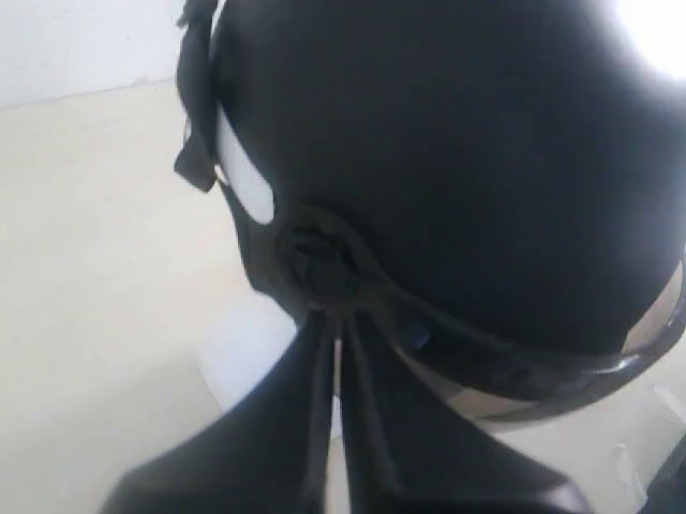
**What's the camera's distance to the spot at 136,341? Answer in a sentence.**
The spot at 136,341 is at a depth of 465 millimetres.

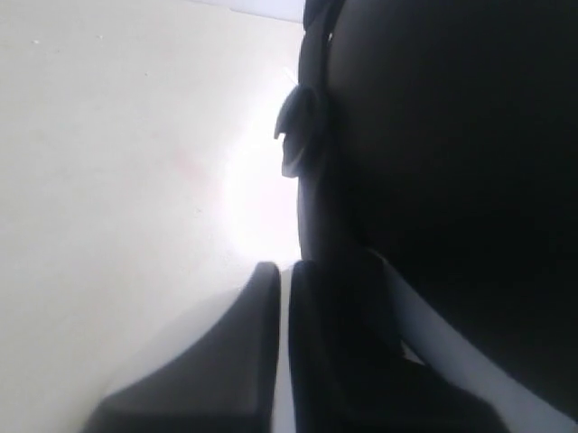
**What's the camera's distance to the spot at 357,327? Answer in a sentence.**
The spot at 357,327 is at a depth of 83 millimetres.

